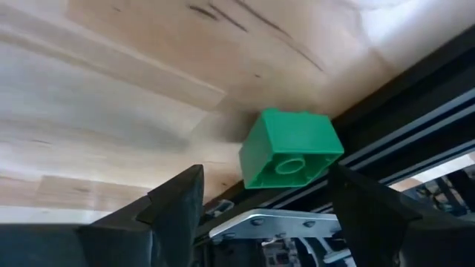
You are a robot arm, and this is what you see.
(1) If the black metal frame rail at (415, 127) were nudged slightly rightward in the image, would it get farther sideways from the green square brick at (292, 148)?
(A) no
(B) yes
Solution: (B)
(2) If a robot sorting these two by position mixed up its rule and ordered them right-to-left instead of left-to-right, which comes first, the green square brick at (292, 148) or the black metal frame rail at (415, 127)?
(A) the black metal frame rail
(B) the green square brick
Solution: (A)
